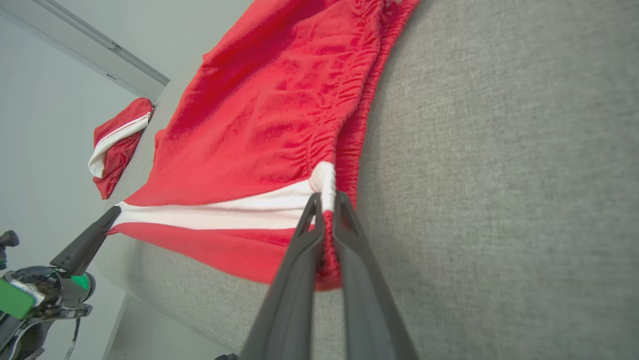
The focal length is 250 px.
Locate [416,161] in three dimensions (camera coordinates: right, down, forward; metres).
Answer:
(0.045, -0.008, 0.114)

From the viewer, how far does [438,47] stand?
13.0 cm

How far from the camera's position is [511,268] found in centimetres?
8.2

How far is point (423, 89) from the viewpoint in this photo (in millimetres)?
127

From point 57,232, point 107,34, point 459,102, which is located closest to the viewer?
point 459,102

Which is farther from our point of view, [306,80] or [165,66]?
[165,66]

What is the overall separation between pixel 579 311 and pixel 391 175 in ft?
0.26

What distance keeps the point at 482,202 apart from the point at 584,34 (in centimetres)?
7.7

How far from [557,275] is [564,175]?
3.3 centimetres

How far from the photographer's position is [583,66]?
8.7 cm

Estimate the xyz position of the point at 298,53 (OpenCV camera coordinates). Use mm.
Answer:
(-17, -99, 194)

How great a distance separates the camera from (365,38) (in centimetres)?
16.0

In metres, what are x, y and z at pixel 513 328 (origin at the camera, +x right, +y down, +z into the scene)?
(0.064, 0.049, 0.078)

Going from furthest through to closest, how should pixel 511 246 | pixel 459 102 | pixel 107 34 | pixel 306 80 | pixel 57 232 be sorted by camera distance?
pixel 107 34
pixel 57 232
pixel 306 80
pixel 459 102
pixel 511 246

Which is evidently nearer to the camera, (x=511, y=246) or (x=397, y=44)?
(x=511, y=246)

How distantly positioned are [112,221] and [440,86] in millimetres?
353

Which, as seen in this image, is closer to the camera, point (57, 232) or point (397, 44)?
point (397, 44)

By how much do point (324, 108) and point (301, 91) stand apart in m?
0.03

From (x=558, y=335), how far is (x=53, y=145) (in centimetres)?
125.8

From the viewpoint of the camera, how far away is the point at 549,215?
8.0 cm

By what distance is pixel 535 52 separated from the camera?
0.322ft

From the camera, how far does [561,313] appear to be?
2.82 inches

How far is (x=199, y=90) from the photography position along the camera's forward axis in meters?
0.25
